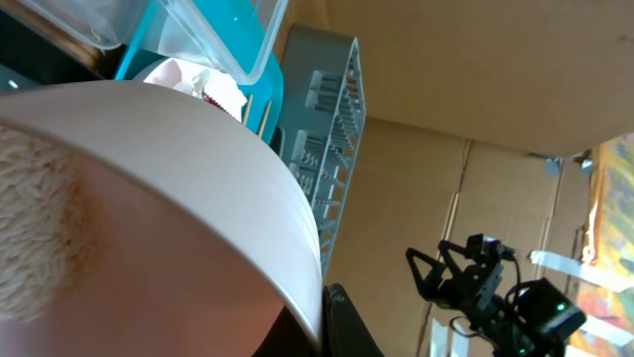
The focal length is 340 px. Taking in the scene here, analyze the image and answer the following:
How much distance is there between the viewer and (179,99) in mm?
87

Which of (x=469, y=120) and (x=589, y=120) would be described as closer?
(x=589, y=120)

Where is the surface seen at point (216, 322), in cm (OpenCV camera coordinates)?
(-3.9, 5.6, 13.3)

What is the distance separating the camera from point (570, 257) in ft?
3.593

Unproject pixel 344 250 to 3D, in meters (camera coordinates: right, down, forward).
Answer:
(0.098, 0.250, 1.197)

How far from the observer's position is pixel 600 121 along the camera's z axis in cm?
83.3

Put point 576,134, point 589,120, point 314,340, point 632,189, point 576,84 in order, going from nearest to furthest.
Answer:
point 314,340
point 576,84
point 589,120
point 576,134
point 632,189

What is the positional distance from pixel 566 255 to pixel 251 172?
4.386 ft

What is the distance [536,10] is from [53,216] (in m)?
0.697

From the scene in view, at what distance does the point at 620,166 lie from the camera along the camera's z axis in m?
1.112

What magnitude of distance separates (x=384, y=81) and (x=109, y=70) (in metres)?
0.805

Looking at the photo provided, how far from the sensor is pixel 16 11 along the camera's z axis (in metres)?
0.167

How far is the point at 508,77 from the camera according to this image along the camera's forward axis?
2.490 feet

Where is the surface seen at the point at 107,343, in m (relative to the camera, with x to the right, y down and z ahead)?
(-0.076, 0.060, 0.124)

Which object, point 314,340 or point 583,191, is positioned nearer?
point 314,340

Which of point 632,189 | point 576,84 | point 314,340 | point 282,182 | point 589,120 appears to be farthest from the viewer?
point 632,189

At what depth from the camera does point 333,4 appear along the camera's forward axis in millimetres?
687

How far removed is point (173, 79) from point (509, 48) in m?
0.669

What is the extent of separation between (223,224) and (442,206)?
1.210 meters

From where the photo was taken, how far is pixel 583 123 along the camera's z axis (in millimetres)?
860

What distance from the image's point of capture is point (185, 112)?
0.082 meters

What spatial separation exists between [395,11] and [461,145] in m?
0.690

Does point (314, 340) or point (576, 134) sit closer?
point (314, 340)
